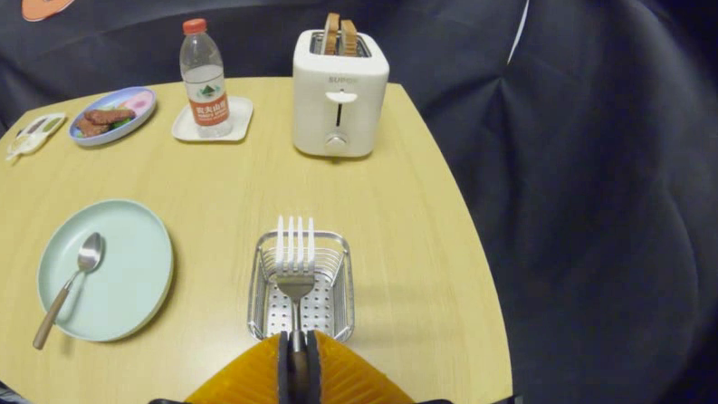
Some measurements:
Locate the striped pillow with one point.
not in the image
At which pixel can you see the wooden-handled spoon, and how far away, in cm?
(90,254), 23.9 centimeters
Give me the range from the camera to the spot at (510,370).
24.5 centimeters
